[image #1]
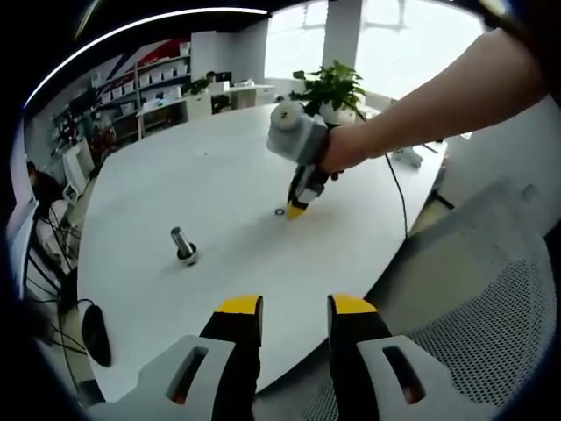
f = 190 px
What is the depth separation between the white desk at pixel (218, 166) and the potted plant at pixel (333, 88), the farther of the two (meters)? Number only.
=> 0.249
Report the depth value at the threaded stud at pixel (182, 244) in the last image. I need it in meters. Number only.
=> 0.240
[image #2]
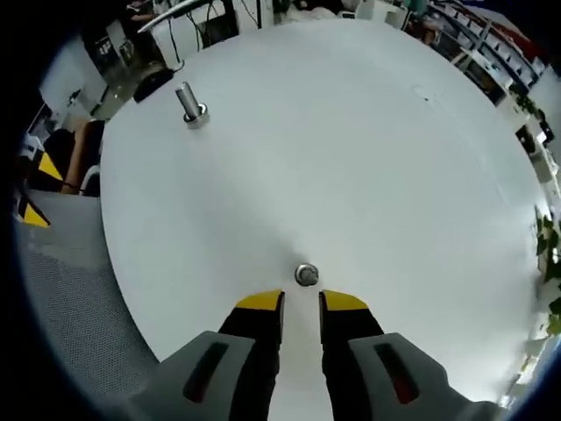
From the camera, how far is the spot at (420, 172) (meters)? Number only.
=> 0.190
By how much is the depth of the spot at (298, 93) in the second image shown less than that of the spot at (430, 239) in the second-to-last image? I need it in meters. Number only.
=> 0.054
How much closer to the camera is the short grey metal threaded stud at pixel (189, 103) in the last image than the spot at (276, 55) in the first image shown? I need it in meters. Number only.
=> 2.605
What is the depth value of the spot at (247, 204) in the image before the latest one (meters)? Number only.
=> 0.376
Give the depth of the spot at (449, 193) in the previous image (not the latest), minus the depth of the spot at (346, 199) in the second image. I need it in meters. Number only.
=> 1.582
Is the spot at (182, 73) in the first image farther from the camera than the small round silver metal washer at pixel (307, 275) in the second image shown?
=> Yep.
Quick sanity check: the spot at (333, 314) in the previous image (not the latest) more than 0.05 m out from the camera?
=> Yep.
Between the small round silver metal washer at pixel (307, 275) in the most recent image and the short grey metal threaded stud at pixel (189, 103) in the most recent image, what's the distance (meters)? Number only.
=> 0.239
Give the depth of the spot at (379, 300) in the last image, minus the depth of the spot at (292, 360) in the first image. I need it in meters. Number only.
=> -0.028
